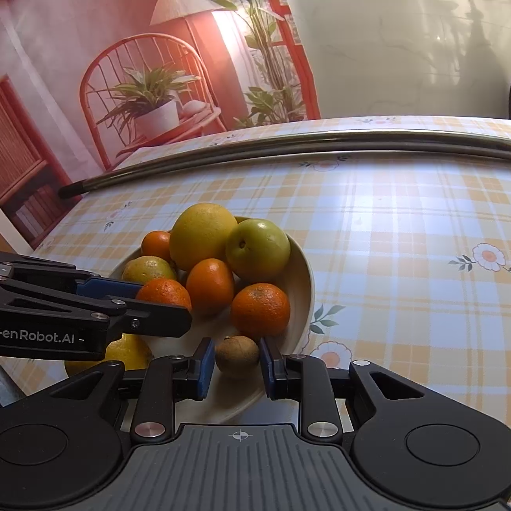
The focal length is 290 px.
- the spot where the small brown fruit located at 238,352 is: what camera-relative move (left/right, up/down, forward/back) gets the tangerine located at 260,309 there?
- Left: 0.5 inches, then down: 0.6 inches, then back: 1.5 inches.
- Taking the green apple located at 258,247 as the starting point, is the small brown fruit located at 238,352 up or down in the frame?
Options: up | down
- down
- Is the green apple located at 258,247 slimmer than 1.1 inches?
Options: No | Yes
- No
